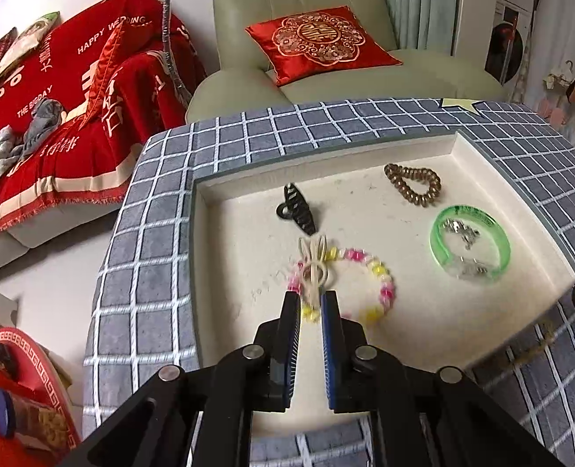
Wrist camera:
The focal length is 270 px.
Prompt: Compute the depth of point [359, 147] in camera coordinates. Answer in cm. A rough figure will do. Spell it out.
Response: Twenty-five centimetres.

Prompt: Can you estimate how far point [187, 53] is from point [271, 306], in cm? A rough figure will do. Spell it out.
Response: One hundred thirty-three centimetres.

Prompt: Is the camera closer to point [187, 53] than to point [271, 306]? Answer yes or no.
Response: No.

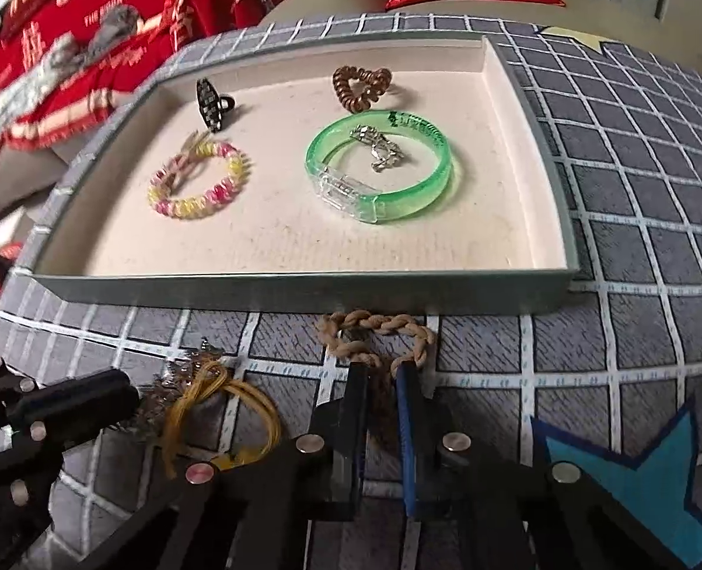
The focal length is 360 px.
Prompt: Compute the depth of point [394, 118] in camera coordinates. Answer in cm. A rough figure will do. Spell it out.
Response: Nineteen centimetres.

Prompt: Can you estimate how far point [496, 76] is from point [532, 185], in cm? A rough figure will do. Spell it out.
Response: Eleven centimetres.

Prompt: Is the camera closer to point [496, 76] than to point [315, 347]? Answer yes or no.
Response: No.

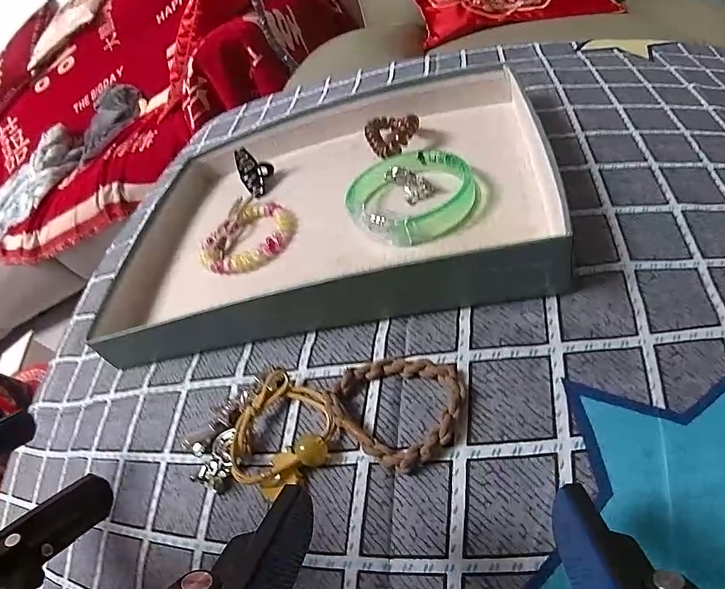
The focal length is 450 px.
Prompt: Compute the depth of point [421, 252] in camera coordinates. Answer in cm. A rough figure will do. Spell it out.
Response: Twenty-four centimetres.

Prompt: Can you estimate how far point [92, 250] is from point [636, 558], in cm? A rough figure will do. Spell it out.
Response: One hundred fifty-six centimetres.

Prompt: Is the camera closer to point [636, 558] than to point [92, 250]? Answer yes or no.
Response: Yes.

